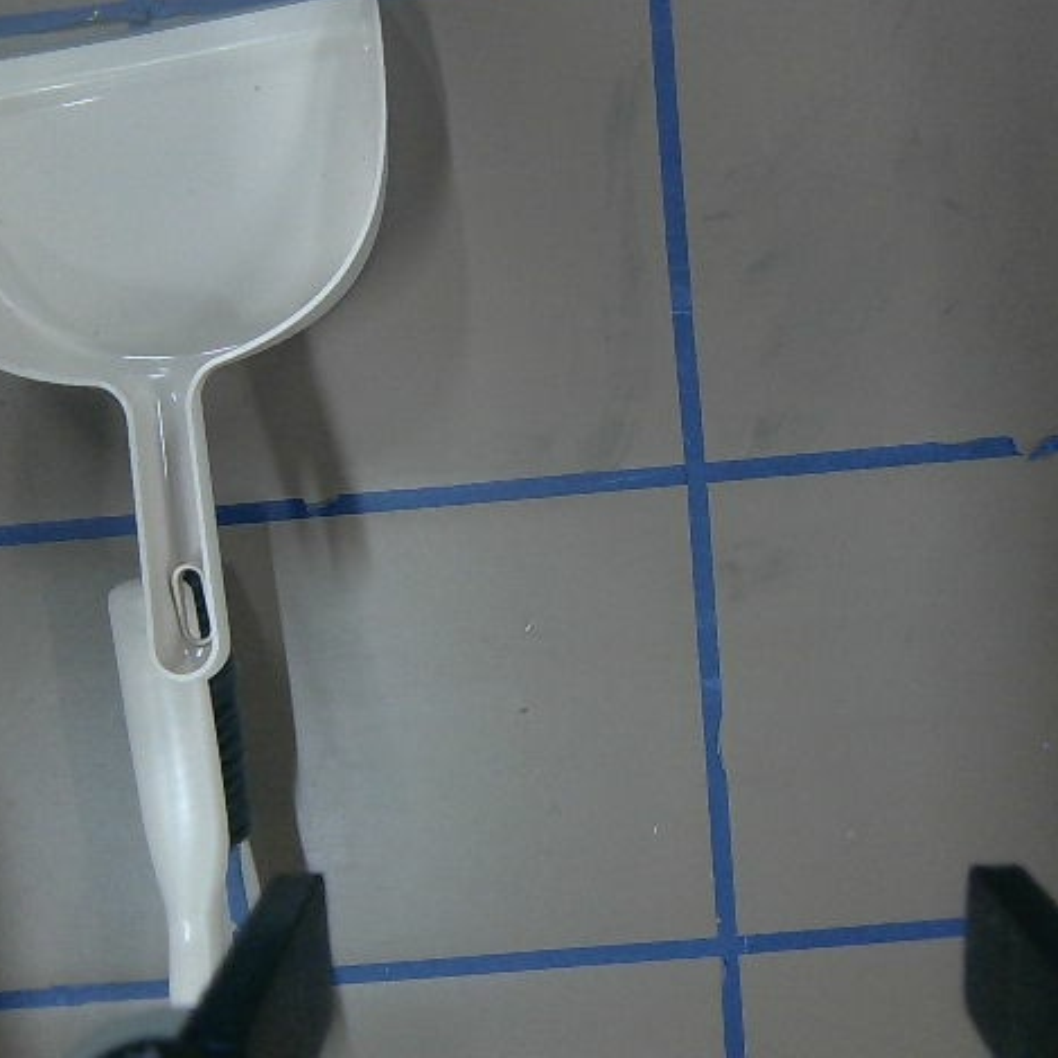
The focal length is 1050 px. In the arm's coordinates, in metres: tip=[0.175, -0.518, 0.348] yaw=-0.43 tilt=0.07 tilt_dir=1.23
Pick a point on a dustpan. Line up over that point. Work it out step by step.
Dustpan: pixel (154, 199)
Spot straight below the gripper: (603, 617)
Gap right in the image ~ -0.205 m
Gap up in the image ~ 0.203 m
Image right, in the arm's axes = (cos(yaw), sin(yaw)) = (cos(-0.43), sin(-0.43)) = (0.909, -0.417)
Image up, in the arm's axes = (-sin(yaw), cos(yaw)) = (0.417, 0.909)
Move = gap right * image right + gap up * image up = -0.205 * (0.909, -0.417) + 0.203 * (0.417, 0.909) = (-0.102, 0.270) m
Target = tip + move = (0.175, -0.518) + (-0.102, 0.270) = (0.073, -0.248) m
Length of the move = sqrt((-0.102)**2 + 0.270**2) = 0.289 m
Already lined up (within 0.02 m)? 0.289 >= 0.02, so no
